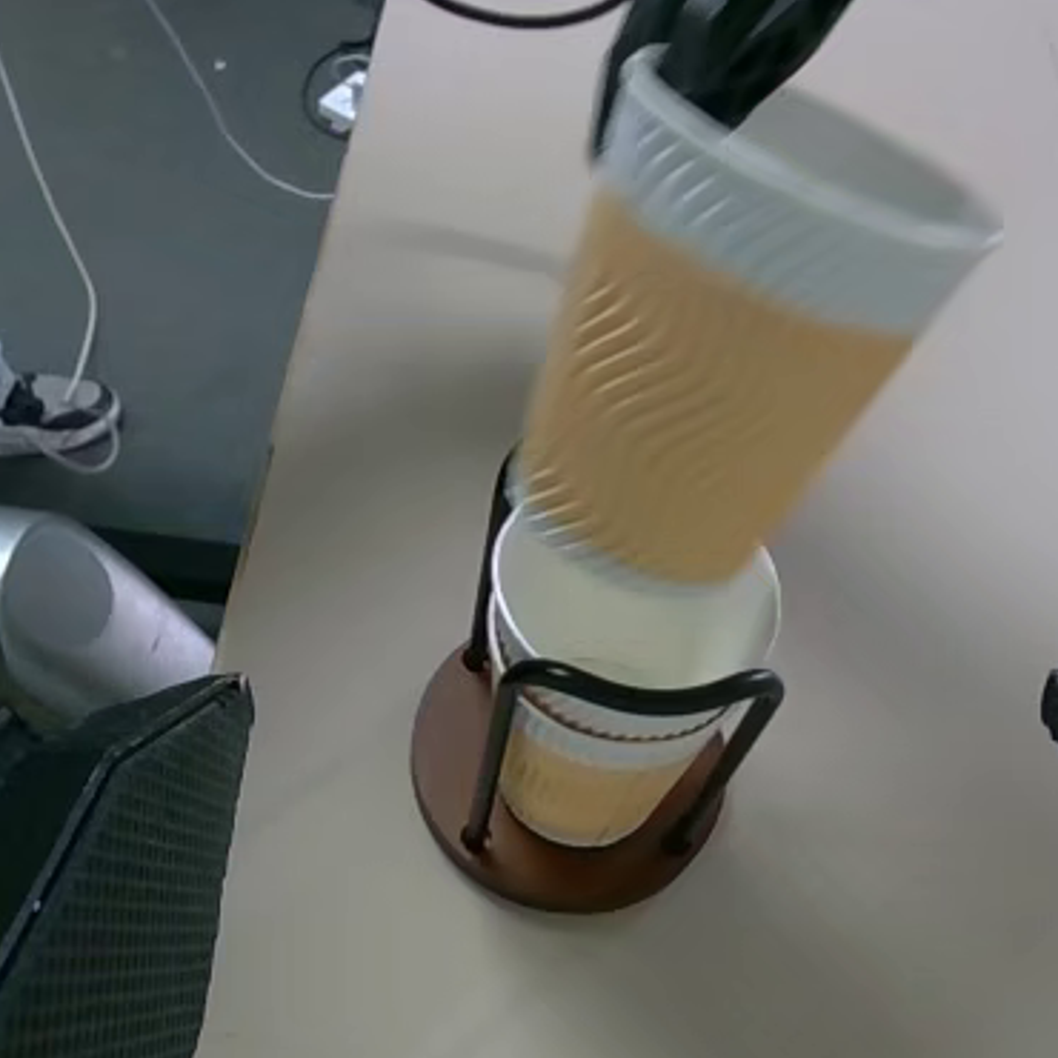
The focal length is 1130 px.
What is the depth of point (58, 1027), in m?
0.064
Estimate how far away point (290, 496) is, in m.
0.411
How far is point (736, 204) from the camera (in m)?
0.169
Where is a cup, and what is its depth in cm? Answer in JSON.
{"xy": [764, 264], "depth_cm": 17.3}
